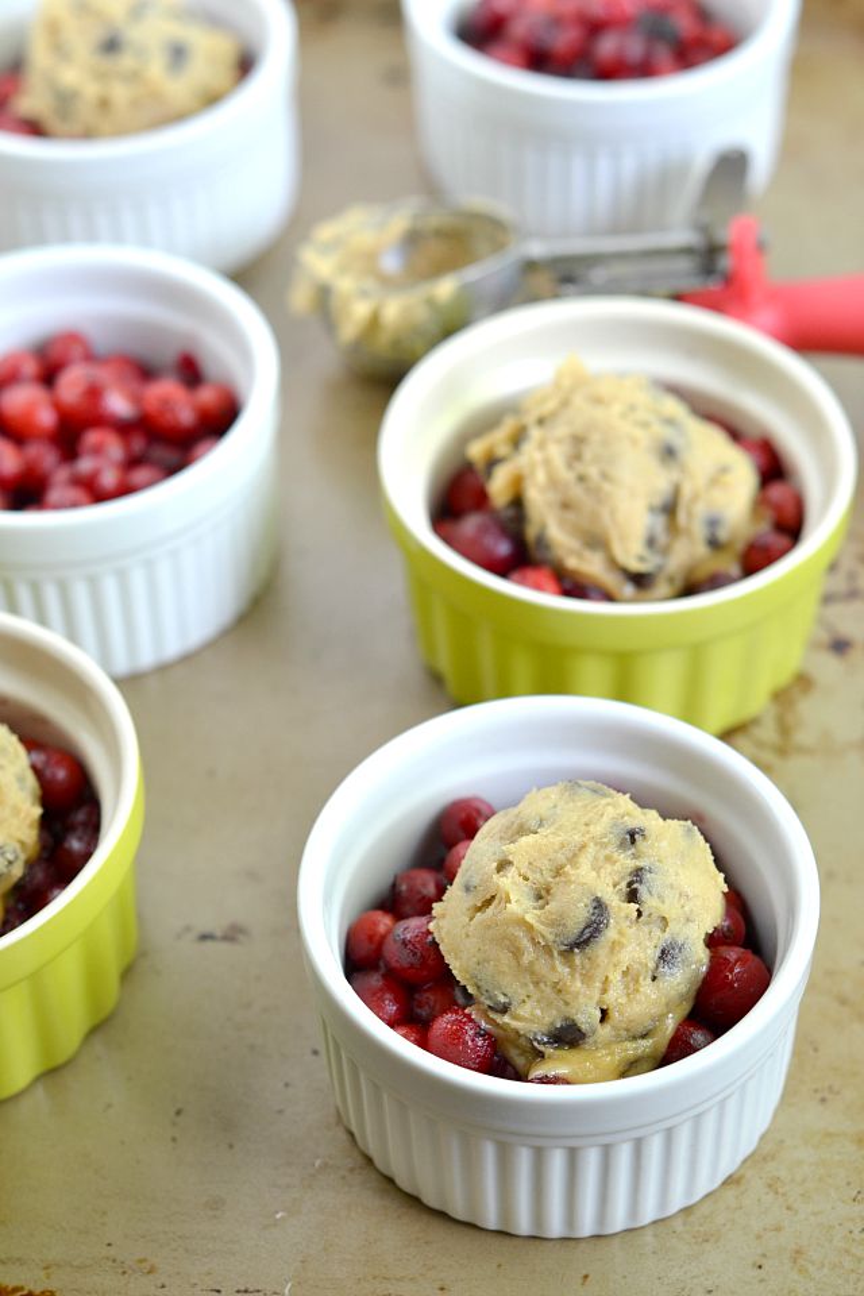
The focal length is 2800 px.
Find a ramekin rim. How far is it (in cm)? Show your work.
Position in the image: (612, 1087)
Endpoints: (296, 888), (818, 913)
Apparent span = √((818 − 296)² + (913 − 888)²) = 523 px
True span ≈ 9.1 cm
Distance from the camera = focal length × true span ÷ apparent span = 2800 × 9.1 ÷ 523 = 48.7 cm
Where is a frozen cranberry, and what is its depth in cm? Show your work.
Position in the image: (731, 986)
Endpoints: (708, 1025), (751, 949)
Apparent span = √((751 − 708)² + (1025 − 949)²) = 87 px
True span ≈ 1.5 cm
Distance from the camera = focal length × true span ÷ apparent span = 2800 × 1.5 ÷ 87 = 48.3 cm
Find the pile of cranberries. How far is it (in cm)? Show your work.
Position in the image: (443, 1003)
Endpoints: (346, 947), (763, 991)
Apparent span = √((763 − 346)² + (991 − 947)²) = 419 px
True span ≈ 7.5 cm
Distance from the camera = focal length × true span ÷ apparent span = 2800 × 7.5 ÷ 419 = 50.1 cm
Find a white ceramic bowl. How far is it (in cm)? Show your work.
Position in the image: (529, 1122)
Endpoints: (546, 701), (566, 1235)
Apparent span = √((566 − 546)² + (1235 − 701)²) = 534 px
True span ≈ 9.4 cm
Distance from the camera = focal length × true span ÷ apparent span = 2800 × 9.4 ÷ 534 = 49.3 cm
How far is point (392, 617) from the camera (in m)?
0.63
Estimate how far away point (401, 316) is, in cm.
65.7
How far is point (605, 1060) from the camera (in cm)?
48.0
